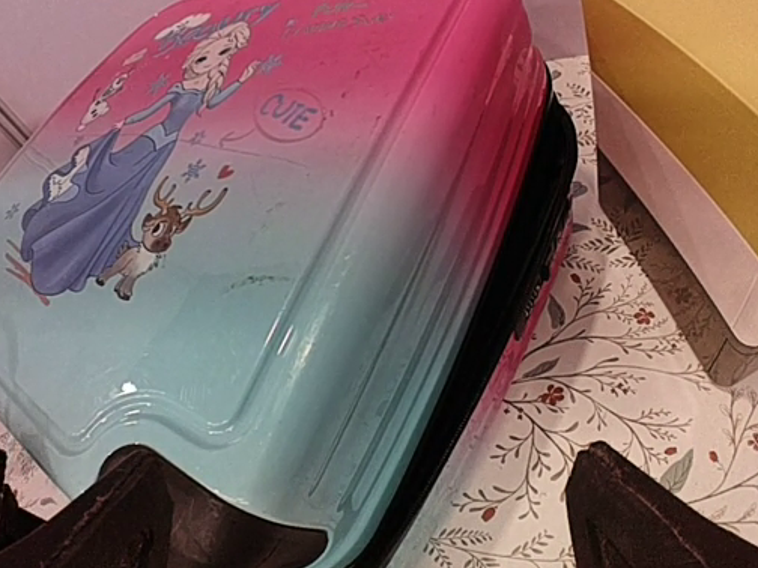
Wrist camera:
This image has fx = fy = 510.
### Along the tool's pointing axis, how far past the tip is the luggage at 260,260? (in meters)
Looks like 0.111 meters.

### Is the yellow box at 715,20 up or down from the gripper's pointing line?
You'd move up.

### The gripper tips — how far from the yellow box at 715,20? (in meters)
The yellow box at 715,20 is 0.253 meters away.

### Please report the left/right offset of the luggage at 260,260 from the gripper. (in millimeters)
Should be 41 millimeters left.

